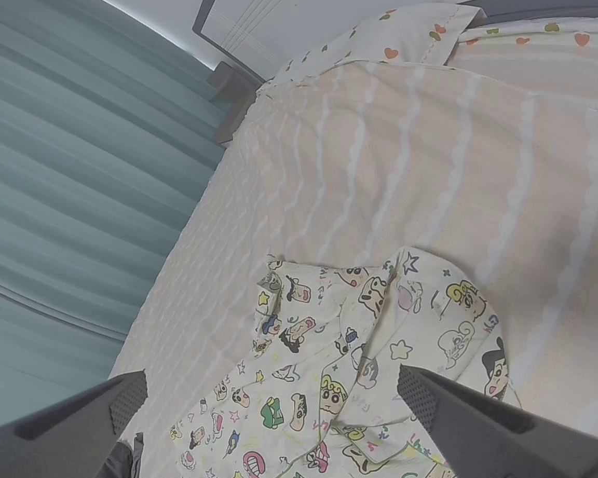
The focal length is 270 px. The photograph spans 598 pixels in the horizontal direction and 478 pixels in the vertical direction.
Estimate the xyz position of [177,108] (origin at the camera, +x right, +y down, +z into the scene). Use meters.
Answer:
(-0.680, -0.757, 1.349)

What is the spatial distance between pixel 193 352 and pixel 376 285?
1.716 ft

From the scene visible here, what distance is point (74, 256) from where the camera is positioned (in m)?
1.19

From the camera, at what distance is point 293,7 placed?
63.9 centimetres

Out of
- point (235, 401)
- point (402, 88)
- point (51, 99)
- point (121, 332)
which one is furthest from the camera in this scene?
point (121, 332)

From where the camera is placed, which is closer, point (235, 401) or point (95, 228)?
point (235, 401)

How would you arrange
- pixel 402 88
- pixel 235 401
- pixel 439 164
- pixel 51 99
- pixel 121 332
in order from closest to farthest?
pixel 439 164 → pixel 402 88 → pixel 235 401 → pixel 51 99 → pixel 121 332

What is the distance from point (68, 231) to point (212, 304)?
1.17 metres

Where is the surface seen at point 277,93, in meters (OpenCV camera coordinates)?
(-0.050, -0.396, 0.676)

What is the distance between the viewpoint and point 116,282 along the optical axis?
1.35 meters

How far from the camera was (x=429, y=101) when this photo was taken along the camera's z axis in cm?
33.4

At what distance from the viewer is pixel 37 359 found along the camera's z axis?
112.0cm

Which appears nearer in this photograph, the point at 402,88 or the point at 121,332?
the point at 402,88

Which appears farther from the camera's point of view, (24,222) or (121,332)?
(121,332)

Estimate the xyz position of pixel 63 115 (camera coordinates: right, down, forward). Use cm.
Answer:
(-120.9, -65.8, 99.8)

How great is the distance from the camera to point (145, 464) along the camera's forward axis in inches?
21.18

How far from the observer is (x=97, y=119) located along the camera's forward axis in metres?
1.11

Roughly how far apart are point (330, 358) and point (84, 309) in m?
1.63

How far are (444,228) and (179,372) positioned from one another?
2.260ft

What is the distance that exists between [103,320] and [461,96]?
187.7 centimetres

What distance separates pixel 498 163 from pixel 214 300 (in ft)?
2.10

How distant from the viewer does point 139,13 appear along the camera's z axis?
99.6cm

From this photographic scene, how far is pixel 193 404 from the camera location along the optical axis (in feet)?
1.68
